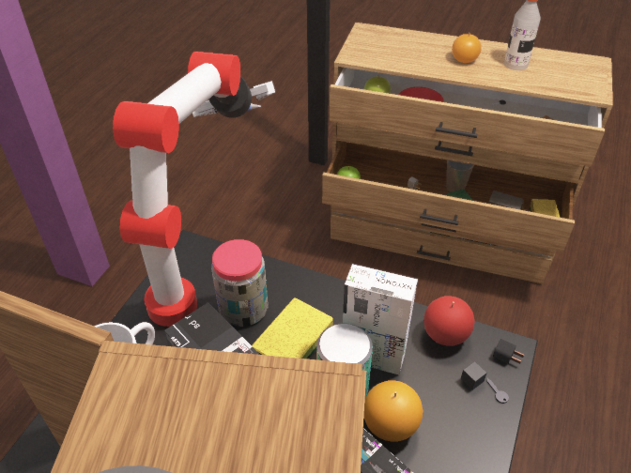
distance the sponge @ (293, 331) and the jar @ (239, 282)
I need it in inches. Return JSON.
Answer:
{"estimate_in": 4}
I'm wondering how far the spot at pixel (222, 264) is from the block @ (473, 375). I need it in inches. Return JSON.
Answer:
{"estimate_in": 16}
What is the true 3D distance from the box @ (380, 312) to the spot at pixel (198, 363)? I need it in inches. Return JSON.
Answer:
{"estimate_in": 17}
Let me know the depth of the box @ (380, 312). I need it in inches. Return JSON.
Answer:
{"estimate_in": 34}
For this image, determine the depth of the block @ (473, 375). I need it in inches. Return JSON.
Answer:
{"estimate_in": 36}
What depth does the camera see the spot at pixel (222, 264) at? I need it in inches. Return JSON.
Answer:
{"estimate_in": 37}
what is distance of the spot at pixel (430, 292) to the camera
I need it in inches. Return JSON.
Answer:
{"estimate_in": 80}
